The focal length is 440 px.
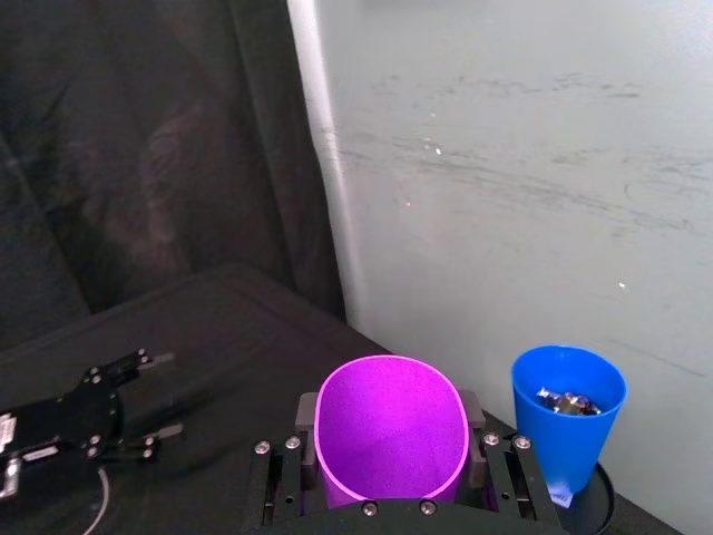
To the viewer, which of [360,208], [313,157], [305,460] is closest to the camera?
[305,460]

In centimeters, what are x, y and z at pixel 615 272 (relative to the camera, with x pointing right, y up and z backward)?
(34.1, -0.5, -57.1)

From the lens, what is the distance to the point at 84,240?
0.741 metres

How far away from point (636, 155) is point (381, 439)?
491 mm

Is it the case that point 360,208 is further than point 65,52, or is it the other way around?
point 360,208

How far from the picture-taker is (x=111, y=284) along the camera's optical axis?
2.606 ft

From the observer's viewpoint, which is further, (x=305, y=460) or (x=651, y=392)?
(x=651, y=392)

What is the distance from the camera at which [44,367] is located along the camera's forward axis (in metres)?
0.649

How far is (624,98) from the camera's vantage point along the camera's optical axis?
48.5 centimetres

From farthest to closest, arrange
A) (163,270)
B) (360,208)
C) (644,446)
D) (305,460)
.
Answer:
(360,208) > (163,270) > (644,446) > (305,460)

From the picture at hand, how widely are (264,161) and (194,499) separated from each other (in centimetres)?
61.0

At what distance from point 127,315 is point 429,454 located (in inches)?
28.22

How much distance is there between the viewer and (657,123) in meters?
0.468

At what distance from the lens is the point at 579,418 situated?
0.235 m

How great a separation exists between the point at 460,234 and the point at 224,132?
46.3 centimetres

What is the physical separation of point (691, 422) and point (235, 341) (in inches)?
24.64

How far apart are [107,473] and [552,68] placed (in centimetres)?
68.8

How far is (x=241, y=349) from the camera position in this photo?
627mm

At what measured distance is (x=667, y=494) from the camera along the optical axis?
63.8cm

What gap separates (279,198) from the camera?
896 millimetres

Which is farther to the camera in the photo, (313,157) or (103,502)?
(313,157)

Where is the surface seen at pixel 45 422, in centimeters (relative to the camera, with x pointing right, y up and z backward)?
(-26.1, -13.0, -36.6)

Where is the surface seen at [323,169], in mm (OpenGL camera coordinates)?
(-73, 226, -1010)
